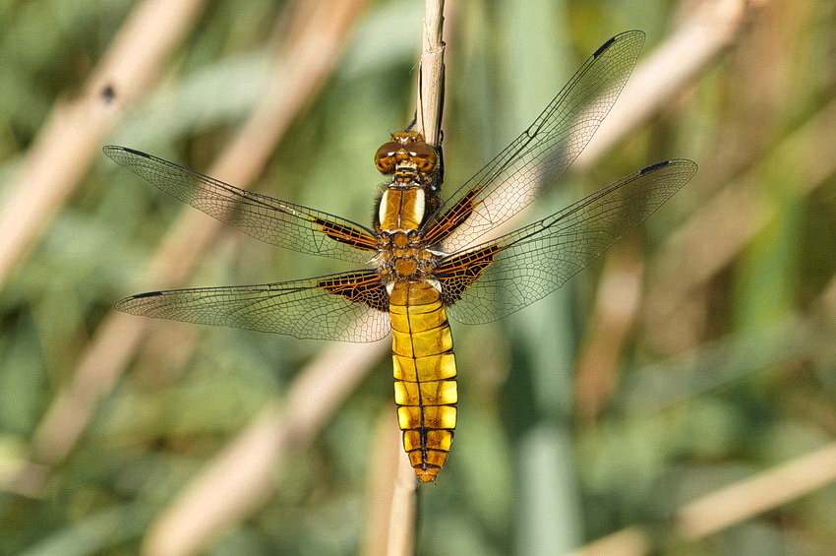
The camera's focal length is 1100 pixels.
less depth (the spot at (360,103) vs the spot at (495,293)): spot at (495,293)
depth reading for the dragonfly @ (424,247) (cm): 13.6
the spot at (586,220) camera distance (cm): 13.2
the spot at (691,40) distance from lens (cm): 13.4
